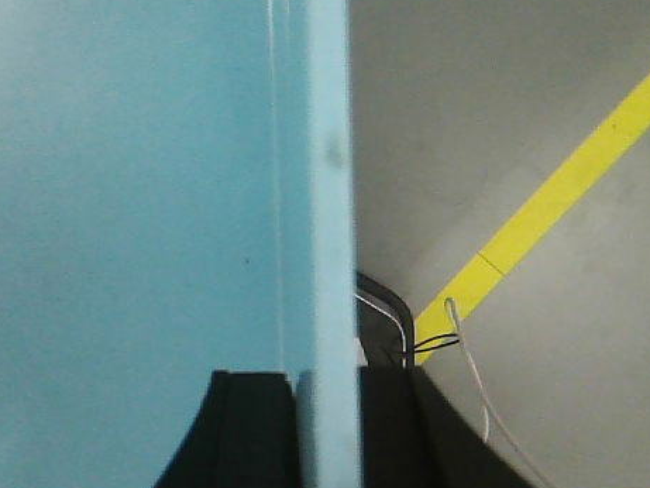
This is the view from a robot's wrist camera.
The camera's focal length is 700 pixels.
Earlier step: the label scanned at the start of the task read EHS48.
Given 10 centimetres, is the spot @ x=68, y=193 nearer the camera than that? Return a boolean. False
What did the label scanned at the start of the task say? The label scanned at the start read EHS48.
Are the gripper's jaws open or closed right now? Slightly open
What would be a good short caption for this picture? Gripper at the edge of a light blue surface
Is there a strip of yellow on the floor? Yes, a yellow strip runs diagonally across the grey floor.
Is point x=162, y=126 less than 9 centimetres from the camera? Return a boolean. False
